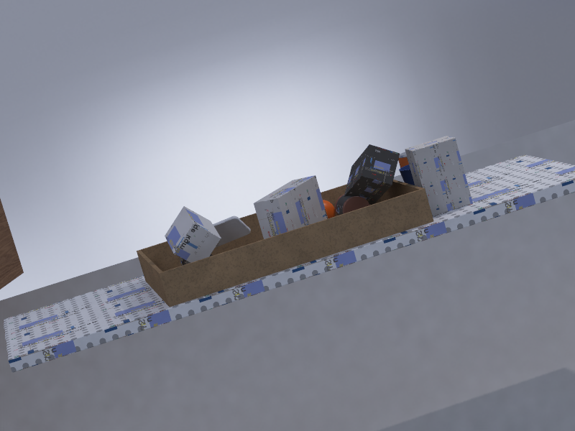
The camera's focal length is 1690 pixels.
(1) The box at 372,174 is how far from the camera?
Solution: 12.1 ft.
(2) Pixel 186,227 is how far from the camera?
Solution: 11.9 ft.
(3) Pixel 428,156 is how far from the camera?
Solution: 12.1 ft.
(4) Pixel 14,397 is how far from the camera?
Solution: 19.6 ft.
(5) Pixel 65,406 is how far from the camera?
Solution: 18.4 ft.
